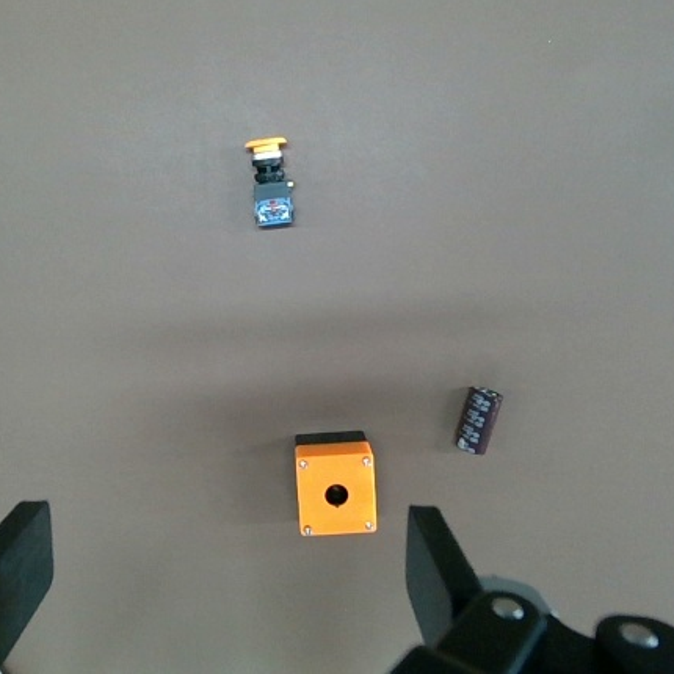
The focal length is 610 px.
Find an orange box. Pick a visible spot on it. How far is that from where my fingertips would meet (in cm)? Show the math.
Where the fingertips would meet: at (235, 521), depth ≈ 16.4 cm
Orange box: at (336, 463), depth ≈ 55.7 cm
Forward = object depth - fingertip depth = 55.7 - 16.4 = 39.3 cm
Right of the fingertips ≈ 6.7 cm
Down from the fingertips ≈ 9.0 cm
Total distance = √(forward² + right² + down²) = √(39.3² + 6.7² + 9.0²) = 40.9 cm
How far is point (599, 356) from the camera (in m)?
0.60
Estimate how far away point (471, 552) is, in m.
0.63
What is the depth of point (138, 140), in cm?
58.1
